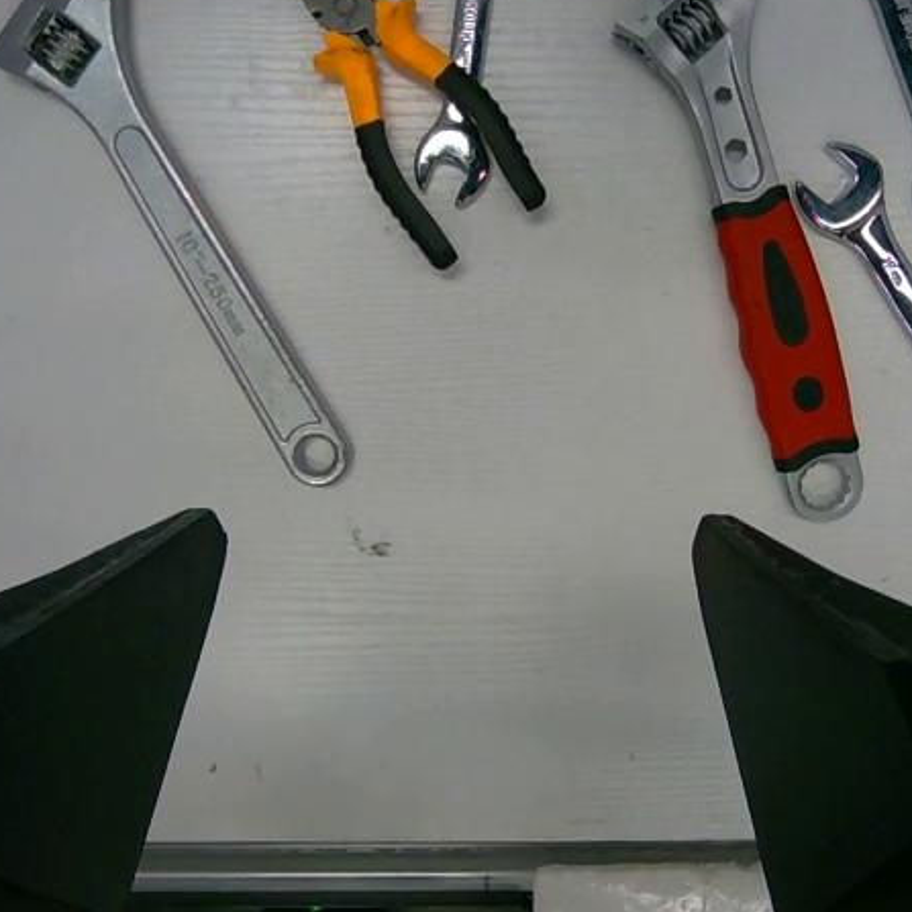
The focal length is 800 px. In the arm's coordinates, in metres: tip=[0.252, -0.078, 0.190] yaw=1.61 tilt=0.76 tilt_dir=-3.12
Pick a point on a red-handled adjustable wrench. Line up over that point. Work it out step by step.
Red-handled adjustable wrench: at (760, 243)
Going straight down, the gripper lands at: (467, 429)
Offset right in the image ≈ 0.110 m
Offset up in the image ≈ 0.072 m
Image right, in the arm's axes = (cos(yaw), sin(yaw)) = (cos(1.61), sin(1.61)) = (-0.039, 0.999)
Image up, in the arm's axes = (-sin(yaw), cos(yaw)) = (-0.999, -0.039)
Move = offset right × image right + offset up × image up = 0.110 × (-0.039, 0.999) + 0.072 × (-0.999, -0.039) = (-0.076, 0.107) m
Target = tip + move = (0.252, -0.078) + (-0.076, 0.107) = (0.176, 0.029) m
Distance to move = √((-0.076)² + 0.107²) = 0.131 m
Lined up already (within 0.02 m)? 0.131 ≥ 0.02, so no
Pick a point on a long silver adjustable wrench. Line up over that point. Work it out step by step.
Long silver adjustable wrench: at (170, 243)
Going straight down, the gripper lands at: (467, 429)
Offset right in the image ≈ -0.115 m
Offset up in the image ≈ 0.073 m
Image right, in the arm's axes = (cos(yaw), sin(yaw)) = (cos(1.61), sin(1.61)) = (-0.039, 0.999)
Image up, in the arm's axes = (-sin(yaw), cos(yaw)) = (-0.999, -0.039)
Move = offset right × image right + offset up × image up = -0.115 × (-0.039, 0.999) + 0.073 × (-0.999, -0.039) = (-0.068, -0.118) m
Target = tip + move = (0.252, -0.078) + (-0.068, -0.118) = (0.184, -0.196) m
Distance to move = √((-0.068)² + (-0.118)²) = 0.136 m
Lined up already (within 0.02 m)? 0.136 ≥ 0.02, so no
